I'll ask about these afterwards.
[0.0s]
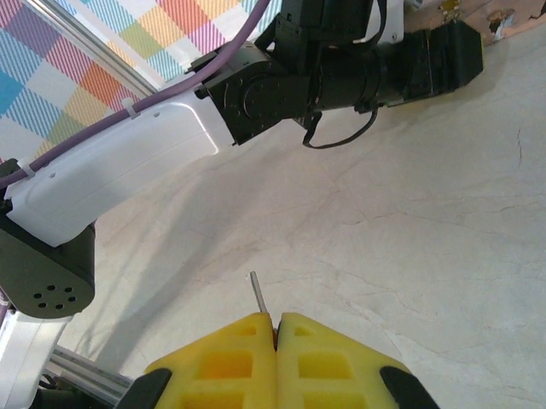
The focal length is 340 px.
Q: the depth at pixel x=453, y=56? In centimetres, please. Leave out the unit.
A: 30.7
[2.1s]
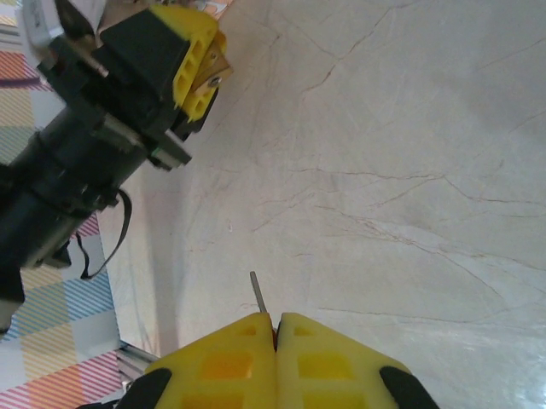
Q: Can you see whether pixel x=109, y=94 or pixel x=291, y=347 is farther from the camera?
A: pixel x=109, y=94
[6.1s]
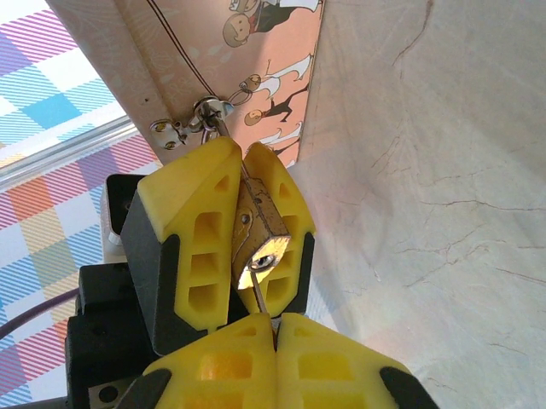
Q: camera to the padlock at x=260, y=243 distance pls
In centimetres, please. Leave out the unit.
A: 10.4
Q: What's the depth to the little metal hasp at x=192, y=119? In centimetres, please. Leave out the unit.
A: 14.6
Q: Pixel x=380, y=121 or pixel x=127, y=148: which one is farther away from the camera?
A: pixel x=127, y=148
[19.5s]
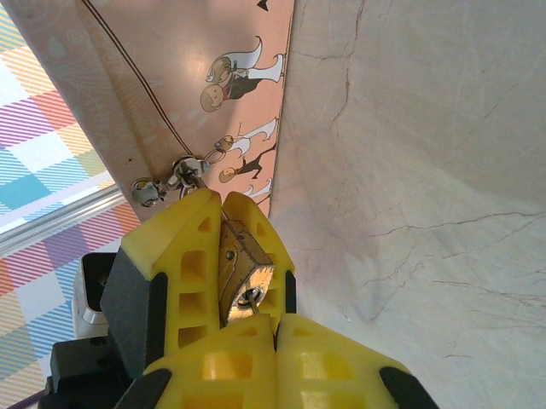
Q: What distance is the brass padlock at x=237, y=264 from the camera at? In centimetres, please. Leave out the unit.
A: 11.2
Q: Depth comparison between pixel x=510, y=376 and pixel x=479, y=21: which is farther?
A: pixel x=510, y=376
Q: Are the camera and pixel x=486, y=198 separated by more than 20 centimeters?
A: no
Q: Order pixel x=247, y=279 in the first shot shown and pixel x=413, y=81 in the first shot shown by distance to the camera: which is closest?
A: pixel x=413, y=81 in the first shot shown
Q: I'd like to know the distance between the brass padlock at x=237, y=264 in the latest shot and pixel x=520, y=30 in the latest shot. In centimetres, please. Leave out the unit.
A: 9.4
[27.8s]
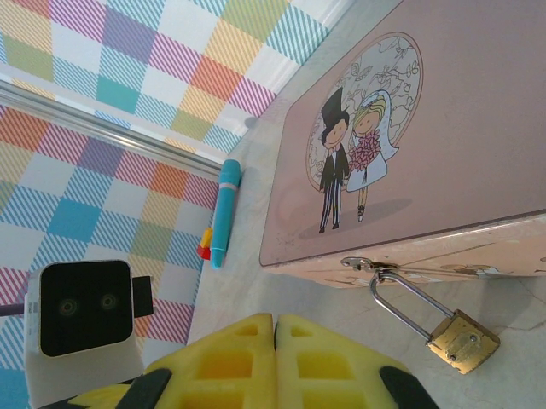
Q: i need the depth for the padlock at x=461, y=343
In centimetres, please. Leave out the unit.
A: 18.8
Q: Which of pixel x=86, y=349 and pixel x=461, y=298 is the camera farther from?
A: pixel x=461, y=298
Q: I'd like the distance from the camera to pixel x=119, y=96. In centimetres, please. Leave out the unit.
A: 75.7
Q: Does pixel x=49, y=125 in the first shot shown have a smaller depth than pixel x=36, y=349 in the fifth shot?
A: no
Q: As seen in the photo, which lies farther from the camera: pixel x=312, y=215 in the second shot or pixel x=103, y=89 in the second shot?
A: pixel x=312, y=215 in the second shot
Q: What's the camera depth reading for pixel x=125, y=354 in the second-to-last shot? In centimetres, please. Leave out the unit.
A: 10.8
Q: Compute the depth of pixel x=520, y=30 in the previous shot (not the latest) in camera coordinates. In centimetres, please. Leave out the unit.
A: 6.8
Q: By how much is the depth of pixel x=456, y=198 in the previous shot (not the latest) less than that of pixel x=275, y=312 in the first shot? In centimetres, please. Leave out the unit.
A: 28.5
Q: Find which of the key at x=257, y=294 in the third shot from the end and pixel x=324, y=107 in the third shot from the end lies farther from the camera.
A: pixel x=324, y=107 in the third shot from the end
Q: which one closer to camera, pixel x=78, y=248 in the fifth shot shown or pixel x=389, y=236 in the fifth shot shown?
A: pixel x=389, y=236 in the fifth shot shown
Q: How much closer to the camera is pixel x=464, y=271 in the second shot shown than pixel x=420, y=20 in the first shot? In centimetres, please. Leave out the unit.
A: 21.4
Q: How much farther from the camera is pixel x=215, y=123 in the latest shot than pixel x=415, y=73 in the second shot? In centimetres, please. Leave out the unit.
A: 64.8
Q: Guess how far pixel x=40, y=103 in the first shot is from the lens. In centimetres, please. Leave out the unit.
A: 78.5
